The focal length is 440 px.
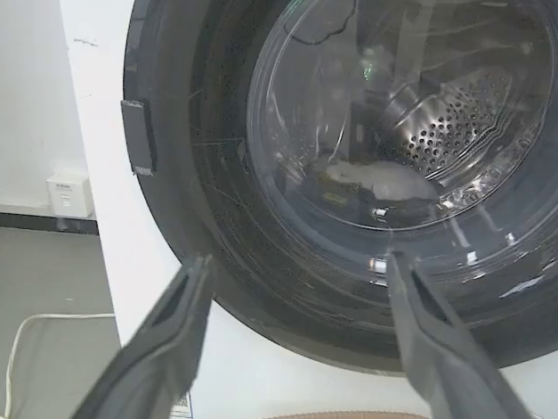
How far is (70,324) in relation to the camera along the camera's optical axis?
2.797ft

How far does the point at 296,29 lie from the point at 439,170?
0.637 ft

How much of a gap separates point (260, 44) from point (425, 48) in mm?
143

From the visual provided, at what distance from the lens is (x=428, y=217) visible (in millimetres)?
454

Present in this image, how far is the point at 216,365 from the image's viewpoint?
525 mm

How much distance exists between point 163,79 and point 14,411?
61.0 centimetres

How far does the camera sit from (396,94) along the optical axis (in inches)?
15.92

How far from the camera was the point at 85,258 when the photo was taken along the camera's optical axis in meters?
1.055

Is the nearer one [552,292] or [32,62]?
[552,292]

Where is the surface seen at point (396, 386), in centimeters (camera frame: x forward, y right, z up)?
(51.0, 14.3, -21.7)

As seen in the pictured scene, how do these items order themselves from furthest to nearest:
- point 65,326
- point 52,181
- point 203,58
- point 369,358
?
point 52,181
point 65,326
point 369,358
point 203,58

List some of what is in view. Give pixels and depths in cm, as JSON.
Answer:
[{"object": "door", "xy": [433, 107], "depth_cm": 40.5}]

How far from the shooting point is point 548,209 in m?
0.398

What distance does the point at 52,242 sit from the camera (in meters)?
1.121

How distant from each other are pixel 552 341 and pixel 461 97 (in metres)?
0.251

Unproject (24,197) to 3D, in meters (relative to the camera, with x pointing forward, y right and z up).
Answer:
(1.133, -0.643, 0.029)

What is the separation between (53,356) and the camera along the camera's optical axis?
0.775 m

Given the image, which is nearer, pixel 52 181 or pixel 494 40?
pixel 494 40
